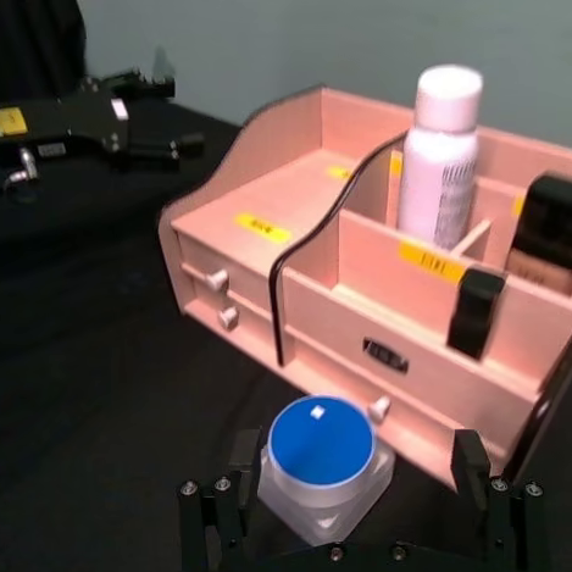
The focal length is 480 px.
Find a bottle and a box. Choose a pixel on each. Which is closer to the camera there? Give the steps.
Bottle: at (442, 140), depth ≈ 26.3 cm
Box: at (287, 256), depth ≈ 29.2 cm
Depths: 26.3 < 29.2
Closer: bottle
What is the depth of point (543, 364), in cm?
27.1
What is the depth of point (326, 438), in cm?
24.1
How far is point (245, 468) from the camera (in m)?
0.14
